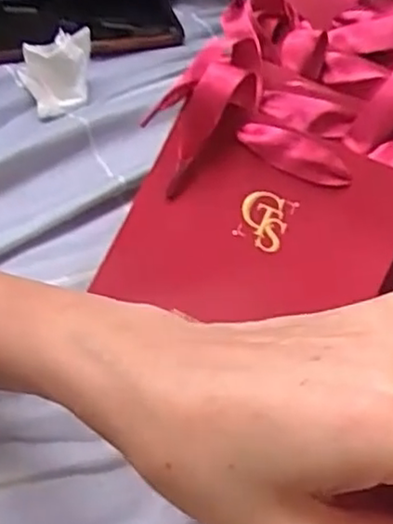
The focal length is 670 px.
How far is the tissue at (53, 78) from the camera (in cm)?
45.3
